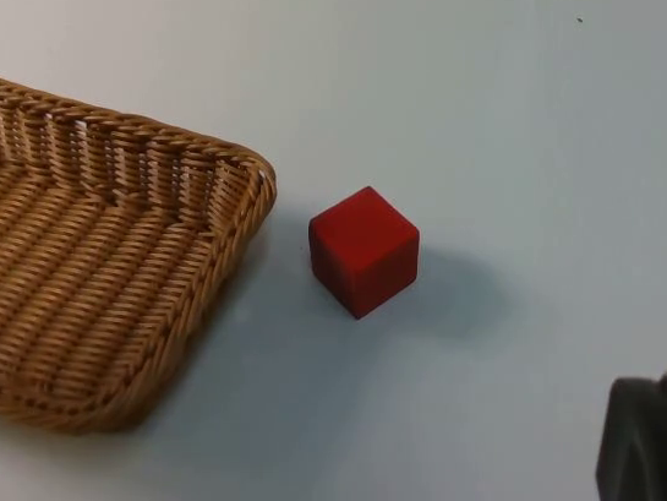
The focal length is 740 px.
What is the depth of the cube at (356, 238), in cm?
48.4
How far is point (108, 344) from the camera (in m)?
0.445
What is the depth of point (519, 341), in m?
0.460
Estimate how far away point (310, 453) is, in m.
0.411
